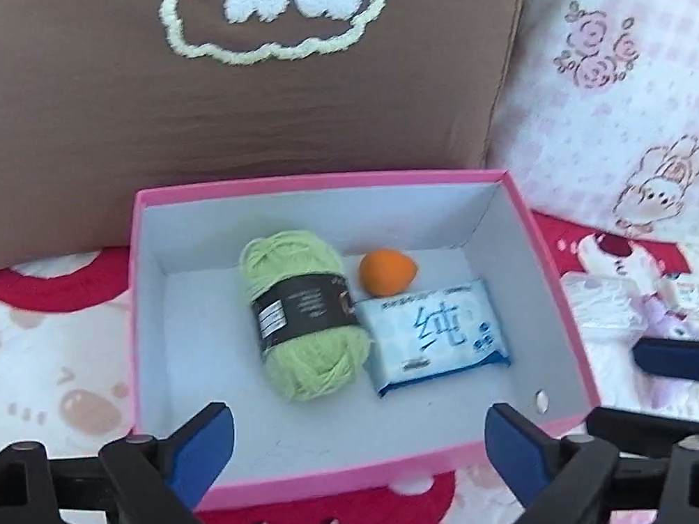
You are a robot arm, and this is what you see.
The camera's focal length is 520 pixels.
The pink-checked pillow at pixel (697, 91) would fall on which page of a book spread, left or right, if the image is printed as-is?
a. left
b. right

b

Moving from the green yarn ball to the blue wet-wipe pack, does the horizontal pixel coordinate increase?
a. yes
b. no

a

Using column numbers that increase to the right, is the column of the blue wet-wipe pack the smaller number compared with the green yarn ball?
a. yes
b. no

b

